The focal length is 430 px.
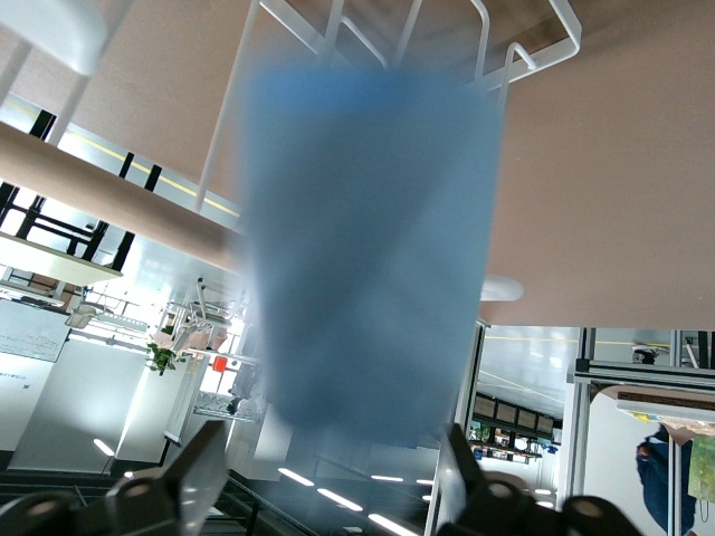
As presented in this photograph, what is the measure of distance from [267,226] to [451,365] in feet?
0.25

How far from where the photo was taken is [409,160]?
134 millimetres

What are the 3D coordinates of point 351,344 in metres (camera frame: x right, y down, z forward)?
(-0.003, 0.023, 0.137)

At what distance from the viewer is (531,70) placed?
0.813 ft

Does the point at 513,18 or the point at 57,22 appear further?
the point at 513,18

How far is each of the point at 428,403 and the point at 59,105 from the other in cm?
45.6

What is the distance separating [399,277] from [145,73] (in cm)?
31.0

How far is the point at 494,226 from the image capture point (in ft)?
1.51

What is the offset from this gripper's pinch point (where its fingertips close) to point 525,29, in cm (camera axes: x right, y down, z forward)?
(9.8, -19.3, 6.5)

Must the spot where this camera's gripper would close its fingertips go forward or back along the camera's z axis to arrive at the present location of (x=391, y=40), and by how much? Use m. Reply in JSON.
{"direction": "forward", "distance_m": 0.092}

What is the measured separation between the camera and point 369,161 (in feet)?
0.43

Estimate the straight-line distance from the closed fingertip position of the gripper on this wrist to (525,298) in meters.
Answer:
0.58

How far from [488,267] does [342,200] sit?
1.585 feet

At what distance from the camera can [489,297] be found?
6.50 inches

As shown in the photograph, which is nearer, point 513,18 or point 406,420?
point 406,420

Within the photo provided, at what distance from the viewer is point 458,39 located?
0.800 ft

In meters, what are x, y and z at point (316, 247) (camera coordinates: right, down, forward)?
(-0.014, -0.008, 0.133)

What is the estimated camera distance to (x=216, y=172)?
468mm

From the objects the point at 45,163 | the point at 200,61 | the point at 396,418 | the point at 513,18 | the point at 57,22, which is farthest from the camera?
the point at 200,61

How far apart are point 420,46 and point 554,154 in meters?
0.14

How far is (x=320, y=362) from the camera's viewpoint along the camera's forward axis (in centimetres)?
13.5

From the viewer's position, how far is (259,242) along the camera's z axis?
13.1 cm

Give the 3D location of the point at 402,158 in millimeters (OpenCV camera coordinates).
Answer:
(13, -36, 134)

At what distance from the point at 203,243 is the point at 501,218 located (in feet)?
1.19

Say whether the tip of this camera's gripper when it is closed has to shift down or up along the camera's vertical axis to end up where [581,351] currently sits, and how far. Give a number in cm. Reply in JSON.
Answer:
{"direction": "down", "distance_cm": 17.6}

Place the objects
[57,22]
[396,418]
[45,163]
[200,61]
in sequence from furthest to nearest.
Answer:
[200,61] > [396,418] > [45,163] > [57,22]
